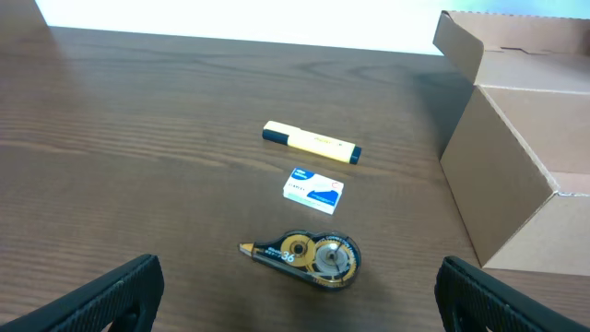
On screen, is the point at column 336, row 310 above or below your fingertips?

The point at column 336, row 310 appears below the fingertips in the photo.

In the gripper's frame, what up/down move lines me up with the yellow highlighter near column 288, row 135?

It's 4.8 cm down.

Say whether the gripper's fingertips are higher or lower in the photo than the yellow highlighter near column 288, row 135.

The gripper's fingertips are lower in the photo.

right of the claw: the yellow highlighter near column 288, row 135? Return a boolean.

False

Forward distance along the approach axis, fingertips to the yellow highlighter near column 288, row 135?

Around 25.8 cm forward.

